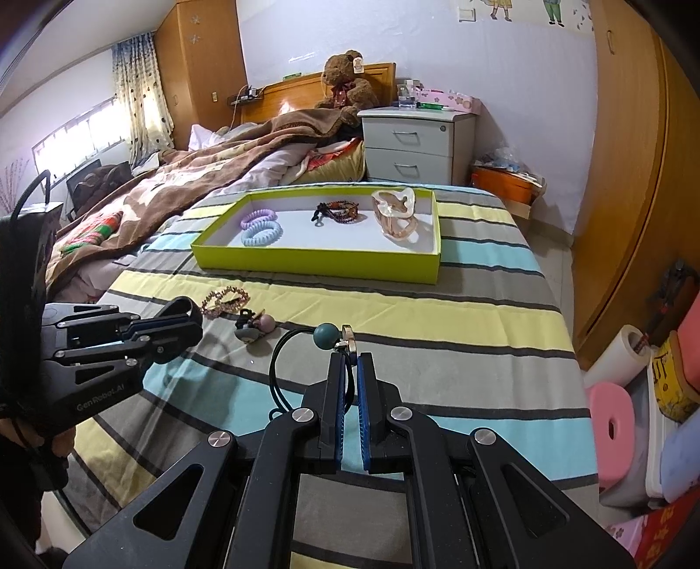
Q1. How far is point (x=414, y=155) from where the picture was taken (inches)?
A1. The depth is 36.9 inches.

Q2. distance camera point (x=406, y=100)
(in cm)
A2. 96.8 centimetres from the camera.

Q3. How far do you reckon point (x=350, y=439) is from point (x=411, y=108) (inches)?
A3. Approximately 47.8 inches.

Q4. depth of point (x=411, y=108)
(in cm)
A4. Its depth is about 93.4 centimetres.

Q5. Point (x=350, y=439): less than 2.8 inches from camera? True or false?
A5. False

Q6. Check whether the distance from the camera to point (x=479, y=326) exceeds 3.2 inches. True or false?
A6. True

